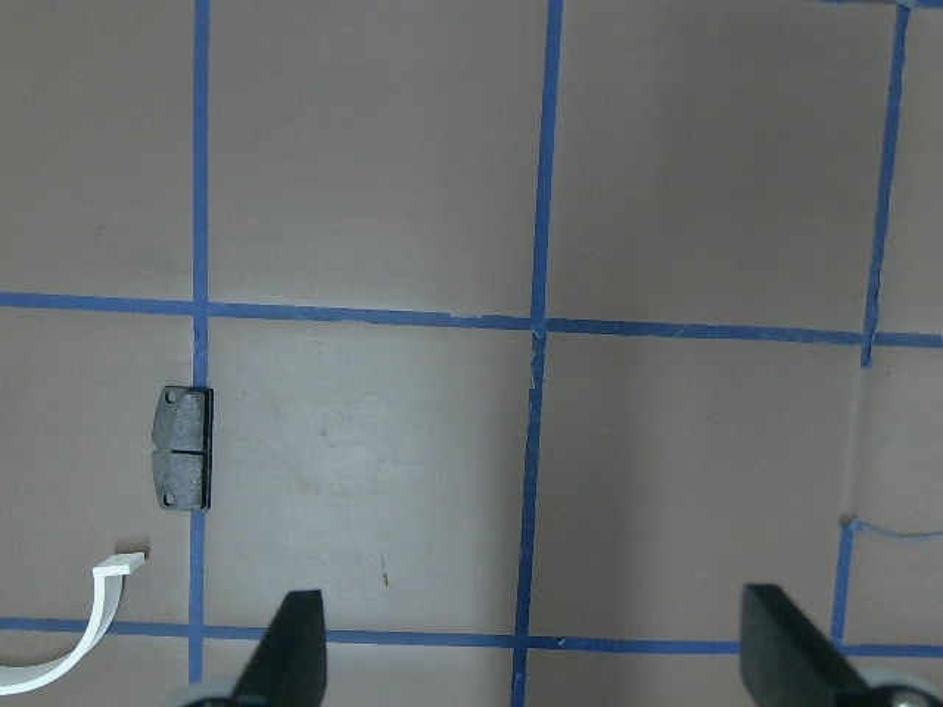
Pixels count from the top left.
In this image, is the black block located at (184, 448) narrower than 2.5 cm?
no
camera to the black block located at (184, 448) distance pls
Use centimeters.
49.3 cm
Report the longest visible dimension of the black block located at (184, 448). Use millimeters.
90 mm
